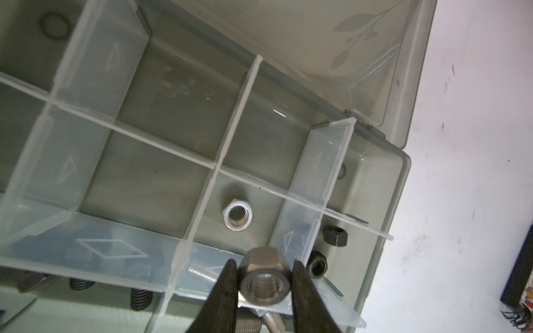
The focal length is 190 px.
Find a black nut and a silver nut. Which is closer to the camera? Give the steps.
Black nut: at (336, 235), depth ~ 17.0 cm
Silver nut: at (265, 274), depth ~ 8.5 cm
Compare the depths: 8.5 < 17.0
Closer: silver nut
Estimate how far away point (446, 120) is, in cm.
24.0
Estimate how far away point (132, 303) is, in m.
0.126
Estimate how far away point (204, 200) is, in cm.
9.8
